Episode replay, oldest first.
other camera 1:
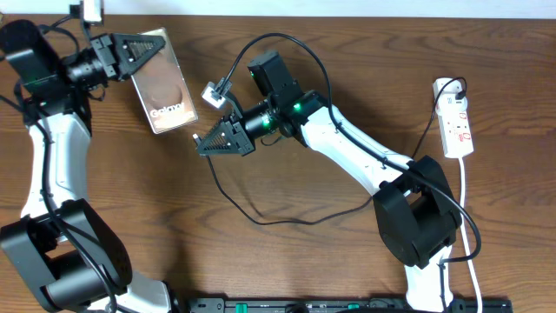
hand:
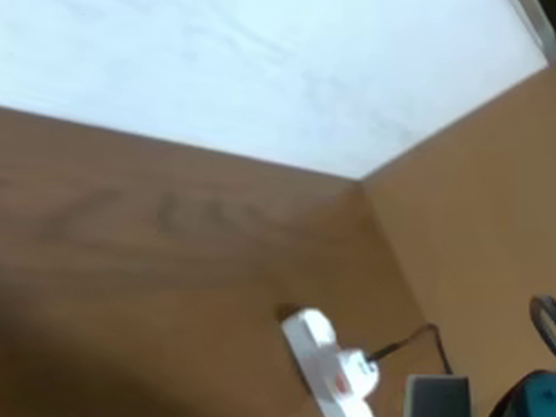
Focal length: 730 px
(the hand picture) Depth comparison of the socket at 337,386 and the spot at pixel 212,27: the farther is the socket at 337,386.
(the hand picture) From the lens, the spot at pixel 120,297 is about 0.61 m away.
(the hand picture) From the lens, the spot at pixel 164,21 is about 0.59 m away.
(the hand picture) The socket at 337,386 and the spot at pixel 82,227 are 0.29 m apart.
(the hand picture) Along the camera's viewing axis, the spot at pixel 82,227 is 0.62 m out.
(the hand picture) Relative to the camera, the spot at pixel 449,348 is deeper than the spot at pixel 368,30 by 0.39 m.
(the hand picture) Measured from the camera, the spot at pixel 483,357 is 1.10 m away.
